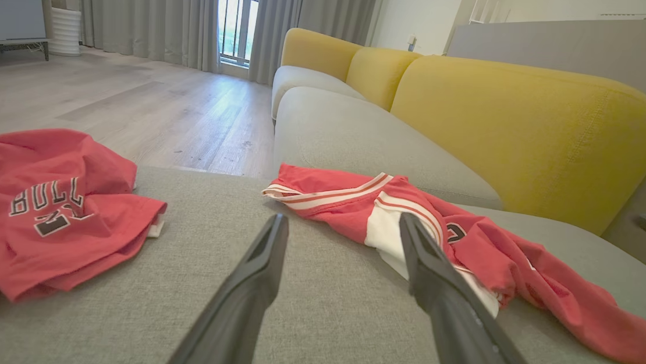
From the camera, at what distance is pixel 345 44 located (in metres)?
2.62

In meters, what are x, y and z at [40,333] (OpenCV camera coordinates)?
(-0.156, 0.083, 0.153)

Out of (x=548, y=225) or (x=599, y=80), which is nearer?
(x=548, y=225)

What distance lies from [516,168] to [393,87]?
1.08 meters

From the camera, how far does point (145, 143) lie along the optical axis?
1.29 metres

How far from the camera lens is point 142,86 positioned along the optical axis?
2.14 m

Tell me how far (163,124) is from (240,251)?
1555 mm

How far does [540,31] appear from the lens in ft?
3.63

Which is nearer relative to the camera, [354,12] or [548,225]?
[548,225]

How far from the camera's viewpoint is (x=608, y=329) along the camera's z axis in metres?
0.22

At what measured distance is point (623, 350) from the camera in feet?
0.68

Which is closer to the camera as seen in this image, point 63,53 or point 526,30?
point 526,30

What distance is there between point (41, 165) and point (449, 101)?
46.01 inches

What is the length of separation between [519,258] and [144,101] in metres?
2.15

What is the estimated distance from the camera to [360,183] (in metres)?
0.33

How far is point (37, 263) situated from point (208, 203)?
0.15m

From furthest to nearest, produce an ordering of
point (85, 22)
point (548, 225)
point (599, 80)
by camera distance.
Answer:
point (85, 22), point (599, 80), point (548, 225)

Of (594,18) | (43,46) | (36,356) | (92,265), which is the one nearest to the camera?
(36,356)

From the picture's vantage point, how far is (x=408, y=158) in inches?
27.87

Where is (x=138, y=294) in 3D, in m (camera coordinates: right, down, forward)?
(-0.121, 0.074, 0.187)

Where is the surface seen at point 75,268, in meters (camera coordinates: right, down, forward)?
(-0.155, 0.054, 0.179)

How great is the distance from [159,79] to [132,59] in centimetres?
85.7

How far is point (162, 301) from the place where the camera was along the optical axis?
18.6cm
